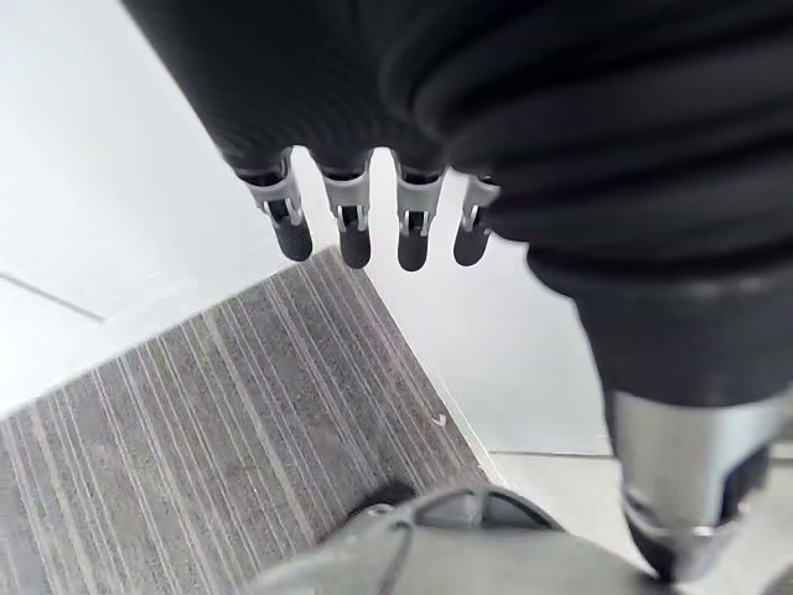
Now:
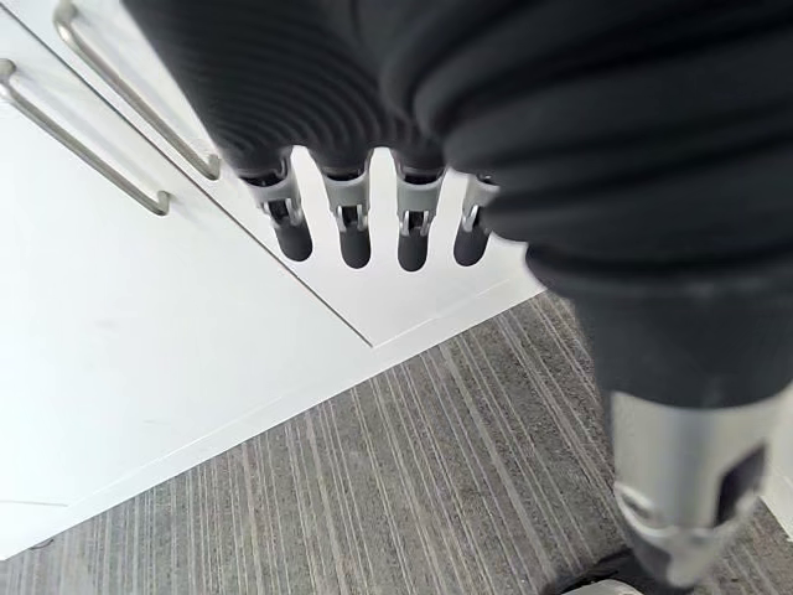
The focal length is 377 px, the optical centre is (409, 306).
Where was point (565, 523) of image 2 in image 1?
[321, 482]
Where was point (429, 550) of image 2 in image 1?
[191, 538]
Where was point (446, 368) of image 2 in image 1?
[210, 340]
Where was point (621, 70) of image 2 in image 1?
on the gripper
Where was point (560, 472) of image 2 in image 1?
[318, 436]
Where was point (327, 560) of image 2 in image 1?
[73, 572]
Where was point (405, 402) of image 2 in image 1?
[162, 381]
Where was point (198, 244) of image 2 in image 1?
out of view
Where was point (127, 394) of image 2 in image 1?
out of view
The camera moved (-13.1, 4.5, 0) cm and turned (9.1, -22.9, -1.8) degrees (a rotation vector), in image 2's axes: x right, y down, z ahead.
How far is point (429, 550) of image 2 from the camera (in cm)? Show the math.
Match in image 1: (191, 538)
Lens distortion: small
Without the rotation = (191, 538) rotated by (-9.1, 22.9, 1.8) degrees = (342, 583)
Shift in x = 342 - 429 = -87 px
Pixels from centre = 342 - 409 = -67 px
Depth = (focal length * move right - pixels from centre * move ahead) / shift = (377 * (-13.1) - (-67) * 0) / (-87) = (-4938.7 - 0) / (-87) = -4938.7 / (-87) = 56.8 cm
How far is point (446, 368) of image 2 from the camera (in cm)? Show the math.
Match in image 1: (210, 340)
Lens distortion: small
Without the rotation = (210, 340) rotated by (-9.1, 22.9, 1.8) degrees = (372, 391)
Shift in x = 372 - 446 = -74 px
Pixels from centre = 372 - 409 = -37 px
Depth = (focal length * move right - pixels from centre * move ahead) / shift = (377 * (-13.1) - (-37) * 0) / (-74) = (-4938.7 - 0) / (-74) = -4938.7 / (-74) = 66.7 cm
